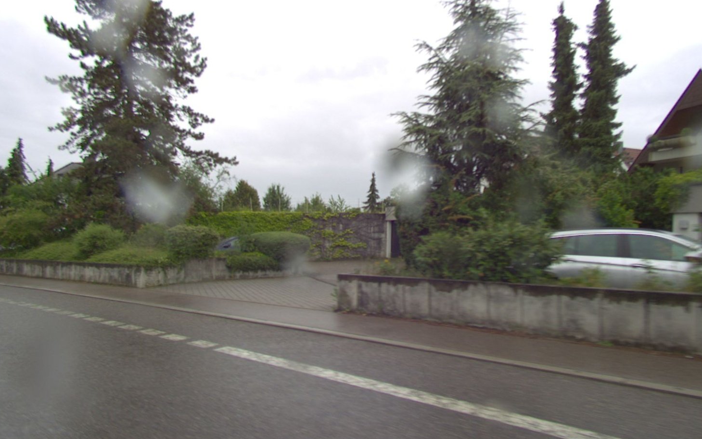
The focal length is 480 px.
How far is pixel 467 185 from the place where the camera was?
600 inches

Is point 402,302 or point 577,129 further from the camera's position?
point 577,129

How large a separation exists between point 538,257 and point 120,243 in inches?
570

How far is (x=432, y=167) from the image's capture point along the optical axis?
1575 cm

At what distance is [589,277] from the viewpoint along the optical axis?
6311 mm

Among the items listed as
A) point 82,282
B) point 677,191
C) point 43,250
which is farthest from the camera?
point 43,250

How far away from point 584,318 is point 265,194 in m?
55.9

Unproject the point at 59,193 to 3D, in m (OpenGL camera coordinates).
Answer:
(-14.05, 1.21, -23.12)

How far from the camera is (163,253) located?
1534 centimetres

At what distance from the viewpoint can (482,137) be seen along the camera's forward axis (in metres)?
14.4

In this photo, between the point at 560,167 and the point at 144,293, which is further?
the point at 560,167

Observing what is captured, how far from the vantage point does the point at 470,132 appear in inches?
550

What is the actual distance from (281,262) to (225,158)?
6728 mm

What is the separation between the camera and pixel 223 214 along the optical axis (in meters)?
24.4

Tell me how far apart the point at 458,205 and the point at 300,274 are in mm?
7021

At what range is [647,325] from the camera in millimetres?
5628

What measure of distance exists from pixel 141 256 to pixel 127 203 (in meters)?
7.57

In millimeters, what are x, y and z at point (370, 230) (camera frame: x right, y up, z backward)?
(1097, -648, -27437)

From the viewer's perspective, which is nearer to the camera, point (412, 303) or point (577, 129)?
point (412, 303)

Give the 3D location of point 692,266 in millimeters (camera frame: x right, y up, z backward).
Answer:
(4646, -621, -6555)

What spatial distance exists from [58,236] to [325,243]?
12.8 meters

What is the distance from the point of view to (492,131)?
13.8 meters

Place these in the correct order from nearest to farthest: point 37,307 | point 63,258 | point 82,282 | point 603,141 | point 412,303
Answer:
point 412,303
point 37,307
point 82,282
point 63,258
point 603,141
